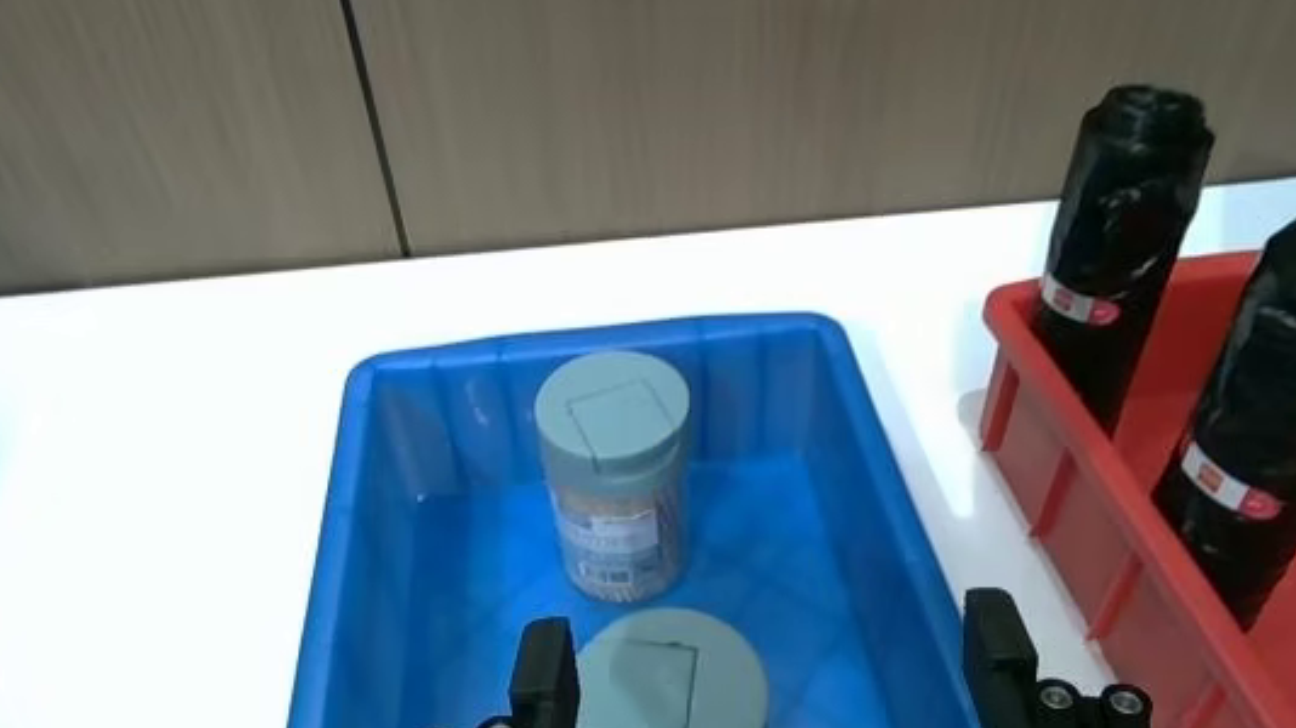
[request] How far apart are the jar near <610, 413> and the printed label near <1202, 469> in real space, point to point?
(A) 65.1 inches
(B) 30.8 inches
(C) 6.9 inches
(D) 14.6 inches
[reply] C
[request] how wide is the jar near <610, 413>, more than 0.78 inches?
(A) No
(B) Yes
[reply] B
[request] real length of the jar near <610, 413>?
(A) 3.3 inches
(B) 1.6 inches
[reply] A
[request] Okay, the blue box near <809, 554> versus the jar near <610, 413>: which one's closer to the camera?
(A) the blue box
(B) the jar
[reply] B
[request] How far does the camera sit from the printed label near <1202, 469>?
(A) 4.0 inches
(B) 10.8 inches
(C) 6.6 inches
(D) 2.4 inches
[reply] B
